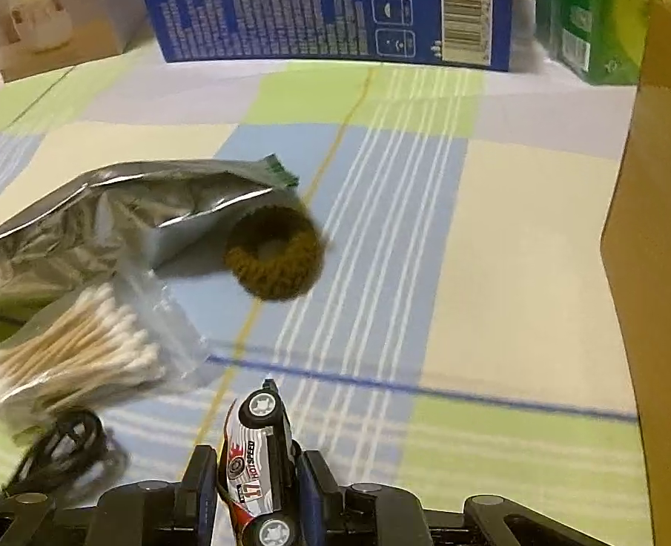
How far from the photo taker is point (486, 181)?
28.7cm

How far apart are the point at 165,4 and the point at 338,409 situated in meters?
0.343

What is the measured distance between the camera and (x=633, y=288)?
0.201 meters

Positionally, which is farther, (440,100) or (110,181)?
(440,100)

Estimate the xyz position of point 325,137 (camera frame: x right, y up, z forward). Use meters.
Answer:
(-0.005, 0.080, 0.322)

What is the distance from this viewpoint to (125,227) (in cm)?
22.9

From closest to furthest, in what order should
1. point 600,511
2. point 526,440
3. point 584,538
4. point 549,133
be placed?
1. point 584,538
2. point 600,511
3. point 526,440
4. point 549,133

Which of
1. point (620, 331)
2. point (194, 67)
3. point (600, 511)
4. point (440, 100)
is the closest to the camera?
point (600, 511)

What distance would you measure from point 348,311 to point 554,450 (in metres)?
0.101

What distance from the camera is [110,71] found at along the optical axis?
1.400 ft

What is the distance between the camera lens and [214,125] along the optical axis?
34.4cm

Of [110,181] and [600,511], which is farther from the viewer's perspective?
[110,181]

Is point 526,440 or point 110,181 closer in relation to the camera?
point 526,440

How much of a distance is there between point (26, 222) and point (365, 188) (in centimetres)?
16.7

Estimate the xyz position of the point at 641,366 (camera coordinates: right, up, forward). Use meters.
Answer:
(0.119, -0.032, 0.188)

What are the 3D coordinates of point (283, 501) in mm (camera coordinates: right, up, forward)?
(-11, -51, 117)

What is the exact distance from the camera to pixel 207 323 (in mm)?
233

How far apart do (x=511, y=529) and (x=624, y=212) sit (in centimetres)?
17.5

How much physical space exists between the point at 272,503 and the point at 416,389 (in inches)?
3.91

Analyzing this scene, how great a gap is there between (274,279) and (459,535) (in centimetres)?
16.1

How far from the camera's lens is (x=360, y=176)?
0.294 m

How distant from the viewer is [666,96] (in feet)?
0.526

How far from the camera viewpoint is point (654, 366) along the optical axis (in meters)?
0.176
